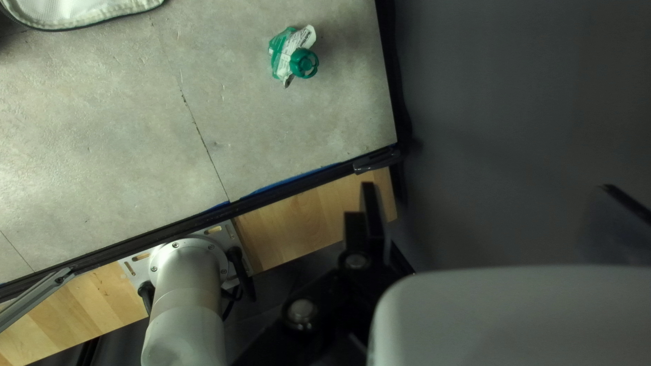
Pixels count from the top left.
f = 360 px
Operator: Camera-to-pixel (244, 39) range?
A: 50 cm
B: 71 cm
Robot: A
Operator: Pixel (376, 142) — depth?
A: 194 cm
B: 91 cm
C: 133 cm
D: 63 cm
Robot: D
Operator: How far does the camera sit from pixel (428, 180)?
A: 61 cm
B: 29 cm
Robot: A
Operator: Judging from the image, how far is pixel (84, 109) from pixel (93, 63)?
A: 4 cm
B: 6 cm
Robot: B
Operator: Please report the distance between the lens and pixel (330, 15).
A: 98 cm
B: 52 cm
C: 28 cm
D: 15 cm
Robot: B
